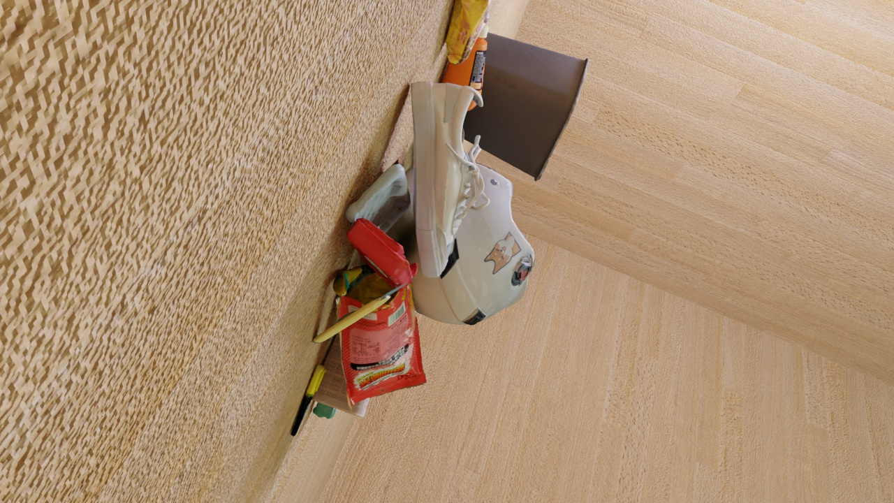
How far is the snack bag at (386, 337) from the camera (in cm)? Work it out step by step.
Edges: (342, 296), (359, 402)
Actual size across the line of sight: about 15.3 cm
Apparent size = sqrt((359 - 342)^2 + (402 - 296)^2) = 107 px
Focal length: about 640 px
Depth = focal length * actual size / apparent size = 640 * 15.3 / 107 = 91.5 cm
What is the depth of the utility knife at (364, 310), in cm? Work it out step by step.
Edges: (314, 341), (405, 285)
Actual size across the line of sight: about 12.8 cm
Apparent size = sqrt((405 - 314)^2 + (341 - 285)^2) = 107 px
Depth = focal length * actual size / apparent size = 640 * 12.8 / 107 = 76.6 cm
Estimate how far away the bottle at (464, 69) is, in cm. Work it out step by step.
Edges: (485, 26), (469, 86)
Actual size across the line of sight: about 9.4 cm
Apparent size = sqrt((485 - 469)^2 + (86 - 26)^2) = 62 px
Depth = focal length * actual size / apparent size = 640 * 9.4 / 62 = 97.0 cm
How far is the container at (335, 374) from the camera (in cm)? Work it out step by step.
Edges: (339, 337), (320, 403)
Actual size across the line of sight: about 10.9 cm
Apparent size = sqrt((339 - 320)^2 + (403 - 337)^2) = 69 px
Depth = focal length * actual size / apparent size = 640 * 10.9 / 69 = 101.1 cm
